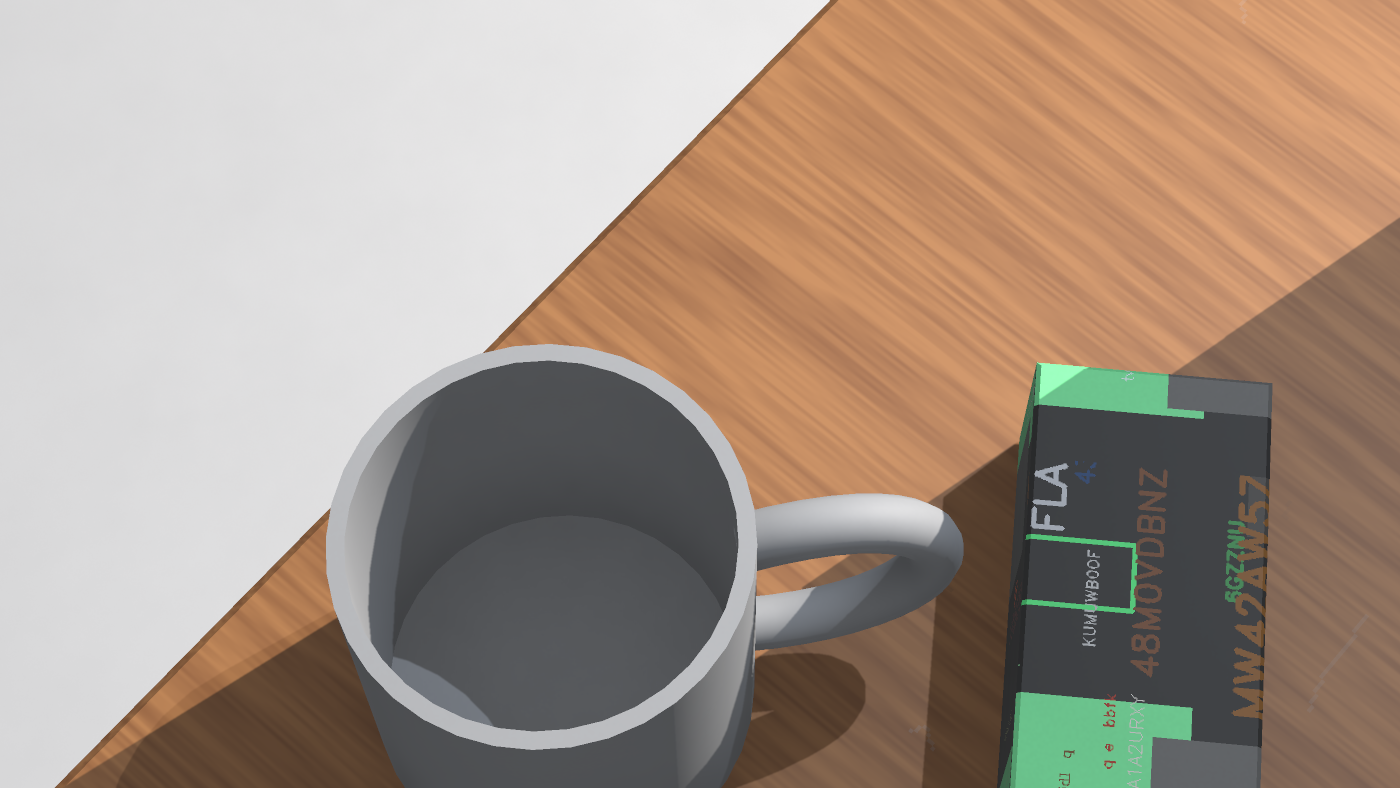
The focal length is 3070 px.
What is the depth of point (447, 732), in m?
0.484
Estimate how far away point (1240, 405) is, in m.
0.546
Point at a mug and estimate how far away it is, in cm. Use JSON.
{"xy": [585, 575], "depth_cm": 57.0}
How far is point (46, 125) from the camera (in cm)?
162.6
